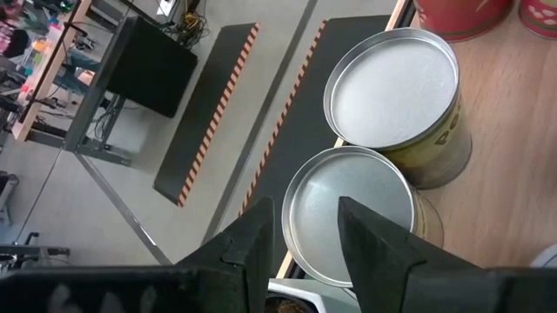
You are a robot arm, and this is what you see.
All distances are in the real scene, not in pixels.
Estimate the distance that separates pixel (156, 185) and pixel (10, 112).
roughly 134.9 centimetres
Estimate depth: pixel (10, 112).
roughly 228.4 centimetres
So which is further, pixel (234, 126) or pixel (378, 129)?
pixel (234, 126)
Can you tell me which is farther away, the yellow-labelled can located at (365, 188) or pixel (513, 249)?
pixel (513, 249)
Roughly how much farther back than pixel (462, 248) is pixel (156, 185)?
roughly 206.4 centimetres
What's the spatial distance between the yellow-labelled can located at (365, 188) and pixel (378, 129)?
roughly 3.1 centimetres
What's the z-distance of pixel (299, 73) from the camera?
roughly 166.0 centimetres
